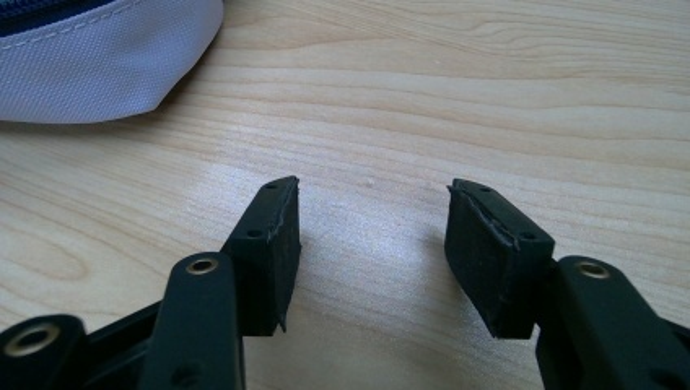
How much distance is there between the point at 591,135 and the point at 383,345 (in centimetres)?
11.0

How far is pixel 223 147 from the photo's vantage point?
0.420 ft

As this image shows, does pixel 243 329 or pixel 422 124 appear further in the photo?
pixel 422 124

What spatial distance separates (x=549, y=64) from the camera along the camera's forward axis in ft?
0.495

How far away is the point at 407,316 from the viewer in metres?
0.099

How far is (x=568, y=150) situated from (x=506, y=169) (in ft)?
0.086

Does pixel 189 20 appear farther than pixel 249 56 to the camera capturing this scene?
No

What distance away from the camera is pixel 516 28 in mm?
163

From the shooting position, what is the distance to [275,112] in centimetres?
13.6

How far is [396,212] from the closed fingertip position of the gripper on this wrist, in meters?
0.009

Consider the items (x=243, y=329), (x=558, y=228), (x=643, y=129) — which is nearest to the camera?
(x=243, y=329)

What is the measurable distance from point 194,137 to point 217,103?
0.018 metres

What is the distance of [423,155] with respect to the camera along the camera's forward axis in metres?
0.126

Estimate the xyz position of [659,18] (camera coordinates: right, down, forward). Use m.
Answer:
(0.149, -0.083, 0.167)

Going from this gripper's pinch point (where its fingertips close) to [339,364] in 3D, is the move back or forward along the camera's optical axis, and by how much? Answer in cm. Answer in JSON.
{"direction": "back", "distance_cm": 2.0}

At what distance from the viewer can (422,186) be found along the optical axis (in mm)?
120

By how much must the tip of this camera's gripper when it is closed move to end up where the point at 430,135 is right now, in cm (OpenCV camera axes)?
(2.3, -2.8, 1.9)

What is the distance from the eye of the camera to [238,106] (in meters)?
0.138

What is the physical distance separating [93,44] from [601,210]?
0.540 feet

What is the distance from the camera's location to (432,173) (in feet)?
0.403

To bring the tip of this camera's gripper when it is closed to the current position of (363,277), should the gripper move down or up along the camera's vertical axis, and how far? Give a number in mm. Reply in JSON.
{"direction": "down", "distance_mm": 18}

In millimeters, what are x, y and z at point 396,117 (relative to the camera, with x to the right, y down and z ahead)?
(20, -29, 135)

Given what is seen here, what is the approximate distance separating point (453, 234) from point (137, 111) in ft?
0.357

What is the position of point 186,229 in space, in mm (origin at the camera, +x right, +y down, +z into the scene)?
(-50, 11, 112)

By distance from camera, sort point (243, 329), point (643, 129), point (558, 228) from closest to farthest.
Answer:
point (243, 329)
point (558, 228)
point (643, 129)

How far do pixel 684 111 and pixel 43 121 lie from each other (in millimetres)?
230

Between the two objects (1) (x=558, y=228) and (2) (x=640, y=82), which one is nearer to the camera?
(1) (x=558, y=228)
